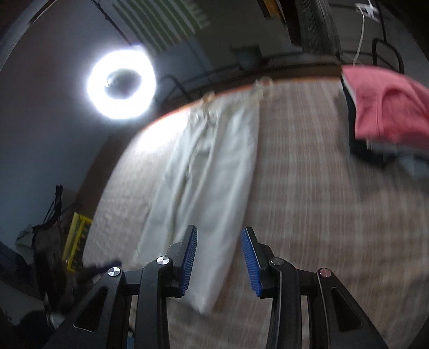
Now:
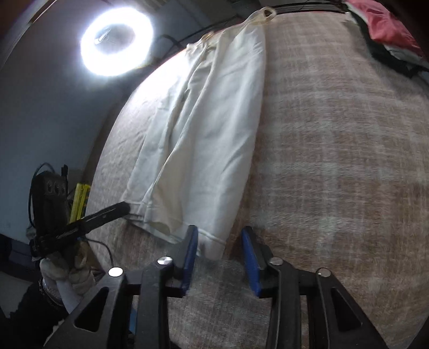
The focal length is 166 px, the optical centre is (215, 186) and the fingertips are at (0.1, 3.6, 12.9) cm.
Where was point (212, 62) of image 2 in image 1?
[211, 147]
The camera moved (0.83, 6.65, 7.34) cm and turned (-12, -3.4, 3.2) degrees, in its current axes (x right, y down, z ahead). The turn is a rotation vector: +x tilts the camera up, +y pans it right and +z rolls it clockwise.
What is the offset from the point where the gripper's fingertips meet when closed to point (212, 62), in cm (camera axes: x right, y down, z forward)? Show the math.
In image 1: (211, 147)
Lens distortion: too large to triangulate
Depth by eye ≈ 21.7 cm
Right of the camera ≈ -0.5 cm
Down from the camera ≈ -20.2 cm
Offset = (right, down, depth) - fingertips = (-0.5, -20.2, 21.7) - (0.1, 3.6, 12.9) = (-0.6, -23.8, 8.8) cm
Would the fingertips close on that exact spot? no
